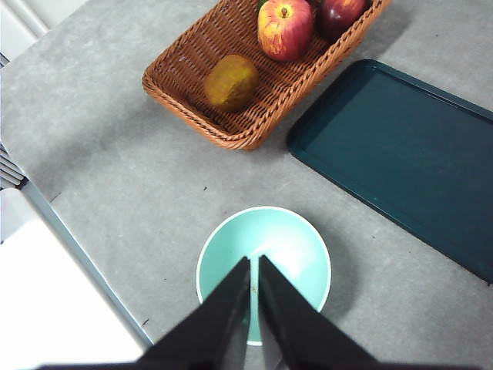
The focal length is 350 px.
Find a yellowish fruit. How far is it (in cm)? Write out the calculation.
Location: (230, 82)
Opposite edges: (213, 107), (249, 60)
Size in the image = sqrt((249 - 213)**2 + (107 - 60)**2) = 59 px
Physical size ~ 7.0 cm
Depth = focal length * physical size / size in the image = 350 * 7.0 / 59 = 41.5 cm
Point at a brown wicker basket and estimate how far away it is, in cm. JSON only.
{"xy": [184, 58], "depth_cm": 46.6}
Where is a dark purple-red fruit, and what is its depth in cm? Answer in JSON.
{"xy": [340, 13], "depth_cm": 41.2}
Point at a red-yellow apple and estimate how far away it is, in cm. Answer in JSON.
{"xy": [285, 30], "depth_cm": 40.9}
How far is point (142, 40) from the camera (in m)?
0.575
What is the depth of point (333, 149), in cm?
40.0
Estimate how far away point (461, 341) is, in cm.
29.4
